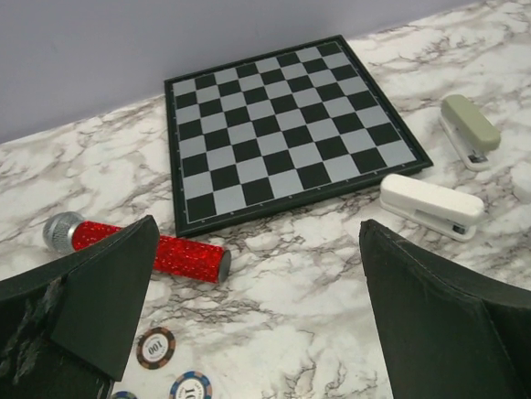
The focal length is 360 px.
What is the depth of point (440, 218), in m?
0.391
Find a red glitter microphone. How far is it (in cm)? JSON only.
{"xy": [67, 233], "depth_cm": 41.1}
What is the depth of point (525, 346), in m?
0.054
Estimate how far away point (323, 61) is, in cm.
57.9
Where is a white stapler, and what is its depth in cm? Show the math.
Position in the image: (445, 210)
Edges: (381, 190), (478, 222)
Size in pixels = sqrt((478 - 381)^2 + (222 - 190)^2) = 102 px
Actual size: about 10.0 cm
Distance from the camera = focal length * actual size / size in pixels = 360 * 10.0 / 102 = 35.3 cm
